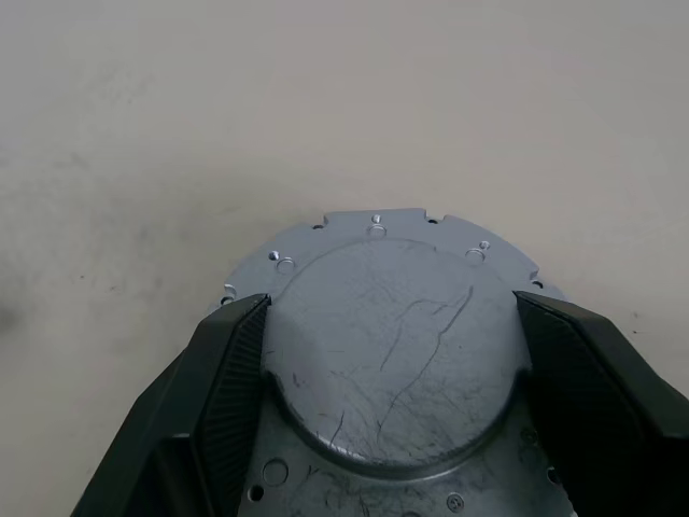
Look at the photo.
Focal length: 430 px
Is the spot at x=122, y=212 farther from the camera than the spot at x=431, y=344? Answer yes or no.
Yes.

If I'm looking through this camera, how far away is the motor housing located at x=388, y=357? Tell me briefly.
That's 88 millimeters.

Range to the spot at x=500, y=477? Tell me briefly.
That's 77 millimeters.

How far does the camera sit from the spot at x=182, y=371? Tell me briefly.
The depth is 67 millimeters.

